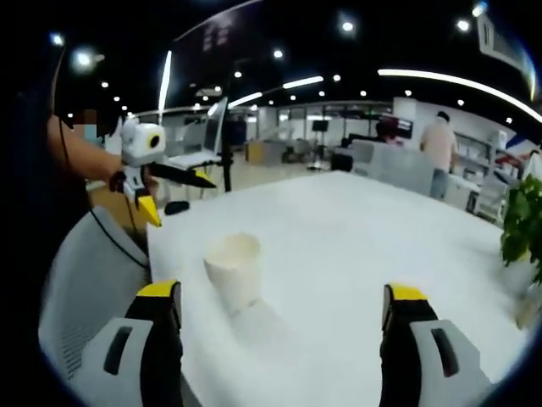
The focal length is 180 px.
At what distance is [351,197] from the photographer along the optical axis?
2.349 feet

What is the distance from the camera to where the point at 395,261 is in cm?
33.0

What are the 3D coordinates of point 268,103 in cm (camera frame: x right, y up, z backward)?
(-40.2, 364.0, -559.0)

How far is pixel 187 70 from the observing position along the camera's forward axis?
2983 millimetres

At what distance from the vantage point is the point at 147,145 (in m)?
0.218

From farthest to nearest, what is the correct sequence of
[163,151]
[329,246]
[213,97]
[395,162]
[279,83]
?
[213,97] → [279,83] → [395,162] → [329,246] → [163,151]

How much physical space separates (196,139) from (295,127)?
3.665 meters

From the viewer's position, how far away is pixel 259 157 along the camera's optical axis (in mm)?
5605

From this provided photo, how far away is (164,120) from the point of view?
508.8 centimetres

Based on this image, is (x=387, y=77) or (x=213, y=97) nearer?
(x=387, y=77)

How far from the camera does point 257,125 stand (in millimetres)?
5708

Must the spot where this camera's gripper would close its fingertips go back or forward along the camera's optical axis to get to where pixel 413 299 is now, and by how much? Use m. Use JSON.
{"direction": "back", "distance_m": 0.059}

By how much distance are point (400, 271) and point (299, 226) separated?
286mm

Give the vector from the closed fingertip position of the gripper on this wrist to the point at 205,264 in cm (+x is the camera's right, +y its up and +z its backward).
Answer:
(-9.6, -1.1, -5.8)

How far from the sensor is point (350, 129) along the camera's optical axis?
5.330 metres

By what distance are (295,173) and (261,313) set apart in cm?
470.6

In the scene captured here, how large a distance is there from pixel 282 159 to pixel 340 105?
281.7cm

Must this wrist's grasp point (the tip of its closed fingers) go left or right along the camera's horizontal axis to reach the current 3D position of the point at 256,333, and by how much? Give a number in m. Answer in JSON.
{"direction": "left", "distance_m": 0.043}

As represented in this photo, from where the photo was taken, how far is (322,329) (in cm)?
20.3

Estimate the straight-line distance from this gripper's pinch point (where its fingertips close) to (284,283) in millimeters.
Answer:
182

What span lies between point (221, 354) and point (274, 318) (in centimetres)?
9.5

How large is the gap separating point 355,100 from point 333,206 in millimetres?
5984

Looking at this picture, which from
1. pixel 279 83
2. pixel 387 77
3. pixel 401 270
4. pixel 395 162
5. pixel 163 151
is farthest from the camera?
pixel 279 83

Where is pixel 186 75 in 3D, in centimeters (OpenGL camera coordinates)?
(-234.7, 332.1, -318.1)

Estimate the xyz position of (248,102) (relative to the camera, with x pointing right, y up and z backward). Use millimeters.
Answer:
(-1086, 3661, -5503)

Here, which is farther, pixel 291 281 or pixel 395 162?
pixel 395 162

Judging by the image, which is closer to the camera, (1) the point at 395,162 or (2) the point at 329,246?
(2) the point at 329,246
